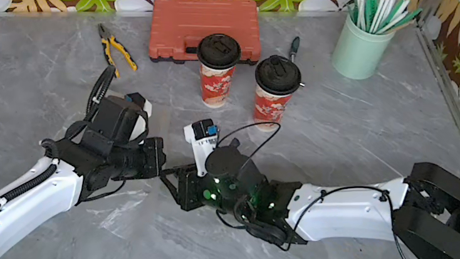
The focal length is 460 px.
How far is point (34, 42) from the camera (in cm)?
117.3
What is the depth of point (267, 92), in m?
0.88
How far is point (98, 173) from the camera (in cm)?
62.4
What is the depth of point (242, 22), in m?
1.16
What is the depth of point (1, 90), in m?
1.09
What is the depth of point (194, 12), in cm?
118.6
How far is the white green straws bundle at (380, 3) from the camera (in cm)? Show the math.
True size ≈ 12.7 cm
Edges: (350, 3), (409, 3)
Apparent size = 409 - 350 = 59 px
Distance = focal length × true size / apparent size = 460 × 12.7 / 59 = 99.0 cm
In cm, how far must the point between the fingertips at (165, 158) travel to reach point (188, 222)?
13.5
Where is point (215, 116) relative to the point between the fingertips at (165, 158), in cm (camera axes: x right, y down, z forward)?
10.9, -5.7, 17.3
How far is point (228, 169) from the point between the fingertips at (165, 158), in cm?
23.1
